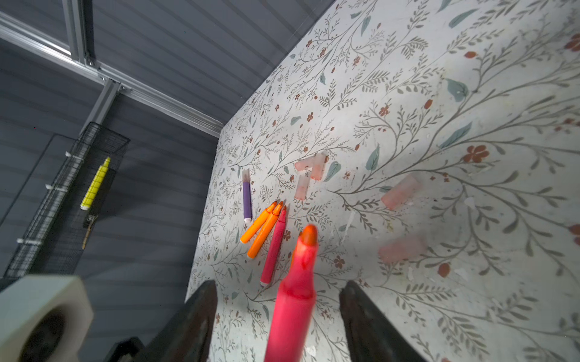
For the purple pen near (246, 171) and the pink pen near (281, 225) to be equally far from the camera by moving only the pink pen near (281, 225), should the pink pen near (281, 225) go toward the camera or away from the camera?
away from the camera
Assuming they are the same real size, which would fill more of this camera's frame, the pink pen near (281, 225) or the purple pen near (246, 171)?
the pink pen
